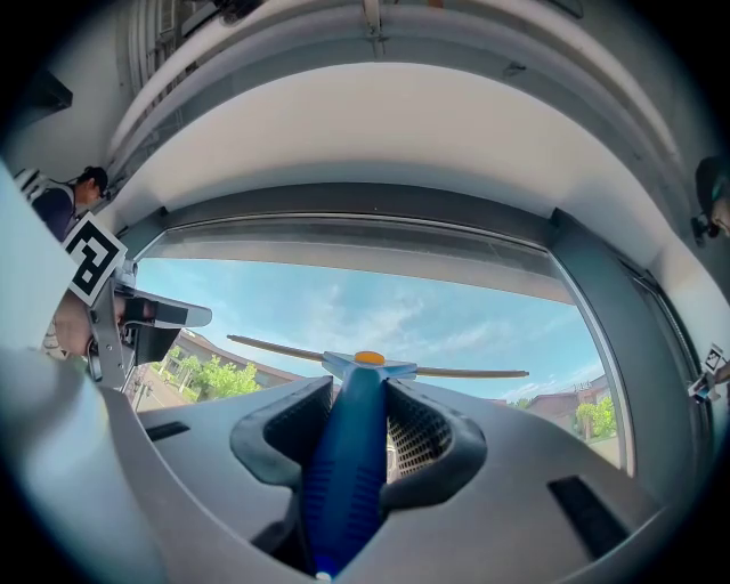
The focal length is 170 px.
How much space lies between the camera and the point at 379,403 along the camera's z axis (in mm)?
87

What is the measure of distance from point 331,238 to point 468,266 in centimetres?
42.0

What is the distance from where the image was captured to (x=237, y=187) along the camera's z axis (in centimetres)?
44.9

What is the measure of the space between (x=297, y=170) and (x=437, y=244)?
0.45 m

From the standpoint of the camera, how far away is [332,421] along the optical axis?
0.247 ft

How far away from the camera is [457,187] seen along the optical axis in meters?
0.37

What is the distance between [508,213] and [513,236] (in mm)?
66

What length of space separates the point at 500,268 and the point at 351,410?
56.9 cm

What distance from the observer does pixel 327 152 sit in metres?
0.36

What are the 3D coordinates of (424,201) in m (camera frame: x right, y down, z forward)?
(0.162, -0.245, 0.398)

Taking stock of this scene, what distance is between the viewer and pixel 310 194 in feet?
1.43

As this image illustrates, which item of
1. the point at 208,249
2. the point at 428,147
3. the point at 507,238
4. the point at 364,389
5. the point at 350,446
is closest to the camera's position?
the point at 350,446

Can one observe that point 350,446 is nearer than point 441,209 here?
Yes

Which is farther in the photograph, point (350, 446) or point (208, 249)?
point (208, 249)

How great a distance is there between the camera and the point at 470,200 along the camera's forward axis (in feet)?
1.25

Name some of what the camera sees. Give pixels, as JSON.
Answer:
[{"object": "blue handle", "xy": [348, 456]}]

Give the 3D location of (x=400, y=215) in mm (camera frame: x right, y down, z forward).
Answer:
(98, -207, 410)

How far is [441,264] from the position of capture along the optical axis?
1.529 ft
